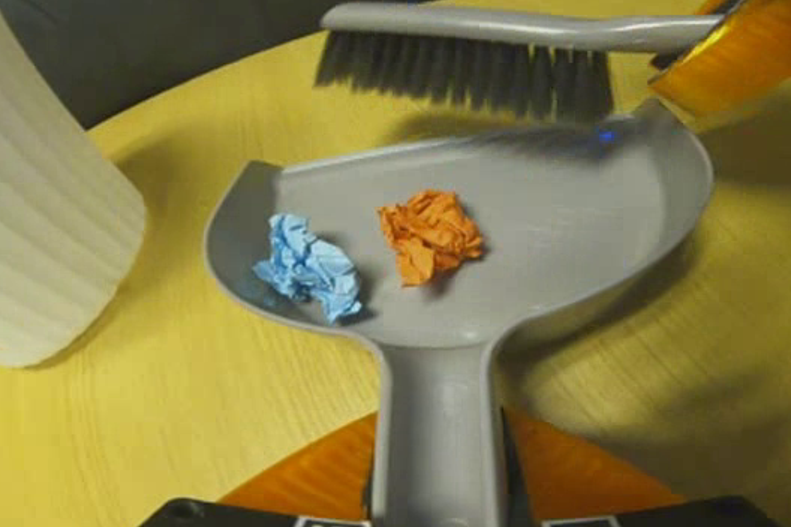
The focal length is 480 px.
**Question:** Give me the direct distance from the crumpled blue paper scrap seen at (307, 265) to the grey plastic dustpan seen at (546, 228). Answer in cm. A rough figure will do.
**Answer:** approximately 11cm

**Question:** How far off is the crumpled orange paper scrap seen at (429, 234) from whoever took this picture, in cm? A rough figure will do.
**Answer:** approximately 20cm

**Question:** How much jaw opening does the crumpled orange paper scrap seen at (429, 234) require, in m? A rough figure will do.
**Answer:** approximately 0.04m

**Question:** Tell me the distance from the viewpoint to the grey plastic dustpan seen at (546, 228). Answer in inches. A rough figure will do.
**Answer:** approximately 8in

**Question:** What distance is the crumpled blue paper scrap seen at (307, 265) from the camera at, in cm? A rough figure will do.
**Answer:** approximately 20cm

